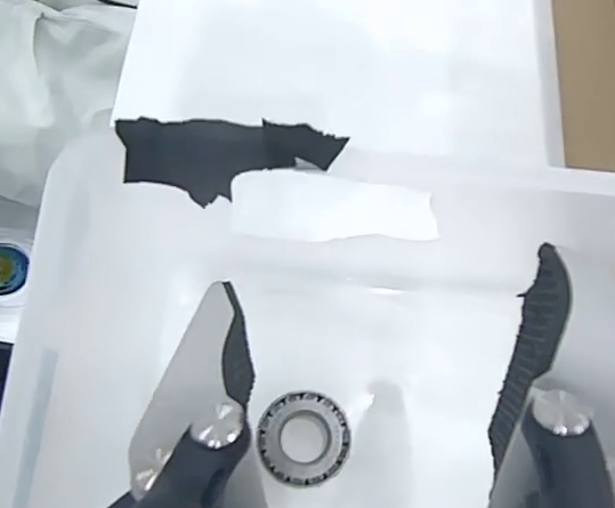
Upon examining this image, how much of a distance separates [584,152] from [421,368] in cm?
12.7

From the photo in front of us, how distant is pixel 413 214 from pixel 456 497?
0.405 ft

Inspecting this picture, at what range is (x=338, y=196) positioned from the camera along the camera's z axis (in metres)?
0.182

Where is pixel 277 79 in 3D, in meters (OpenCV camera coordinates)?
(-0.016, -0.088, 0.287)

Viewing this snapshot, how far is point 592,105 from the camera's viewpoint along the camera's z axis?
23.7 centimetres

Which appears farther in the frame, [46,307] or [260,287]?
[260,287]

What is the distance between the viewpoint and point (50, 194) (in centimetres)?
16.6

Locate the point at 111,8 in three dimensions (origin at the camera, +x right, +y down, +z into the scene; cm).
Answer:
(-17.5, -21.7, 51.4)

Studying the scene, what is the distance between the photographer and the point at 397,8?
0.984ft

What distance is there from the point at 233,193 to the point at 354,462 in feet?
0.403

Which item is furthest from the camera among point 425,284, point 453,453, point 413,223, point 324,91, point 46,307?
point 324,91

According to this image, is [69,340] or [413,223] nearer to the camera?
[69,340]

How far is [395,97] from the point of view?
0.282m

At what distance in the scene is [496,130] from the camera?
274mm

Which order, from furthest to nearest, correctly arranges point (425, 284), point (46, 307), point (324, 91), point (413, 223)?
point (324, 91), point (425, 284), point (413, 223), point (46, 307)

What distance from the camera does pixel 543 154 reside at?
26.8 cm

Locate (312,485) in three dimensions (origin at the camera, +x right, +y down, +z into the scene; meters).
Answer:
(0.001, 0.093, 0.213)

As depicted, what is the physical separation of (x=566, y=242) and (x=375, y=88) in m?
0.135

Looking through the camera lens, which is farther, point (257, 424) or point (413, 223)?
point (257, 424)

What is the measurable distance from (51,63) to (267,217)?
33.5cm

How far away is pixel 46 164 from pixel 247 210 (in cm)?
30.0

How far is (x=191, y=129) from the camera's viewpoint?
16.5 cm

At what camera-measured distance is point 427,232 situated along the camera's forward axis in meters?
0.202
